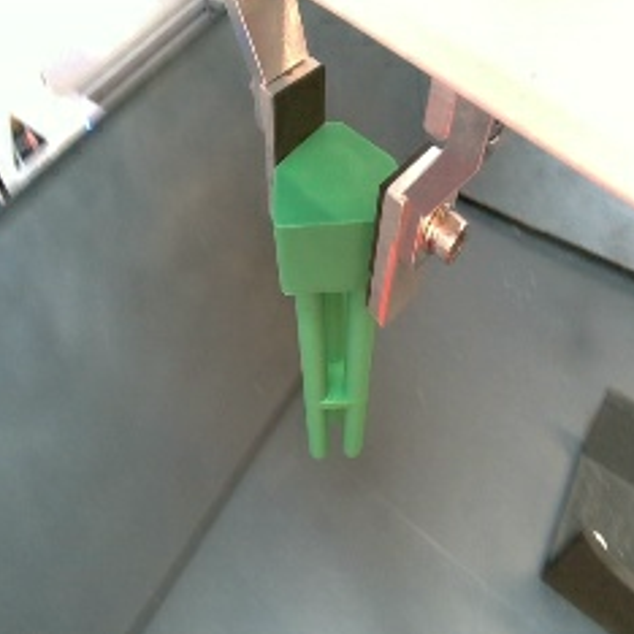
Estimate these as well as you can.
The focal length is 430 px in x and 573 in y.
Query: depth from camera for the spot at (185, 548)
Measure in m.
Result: Roughly 0.311 meters.
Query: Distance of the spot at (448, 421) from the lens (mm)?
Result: I'd say 338 millimeters.
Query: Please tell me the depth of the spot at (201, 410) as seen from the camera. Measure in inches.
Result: 12.7 inches, roughly.
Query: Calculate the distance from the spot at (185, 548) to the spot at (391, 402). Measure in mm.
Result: About 182 millimeters.
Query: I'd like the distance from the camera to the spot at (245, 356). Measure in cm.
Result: Estimated at 34.2 centimeters.
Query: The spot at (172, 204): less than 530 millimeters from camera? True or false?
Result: True.
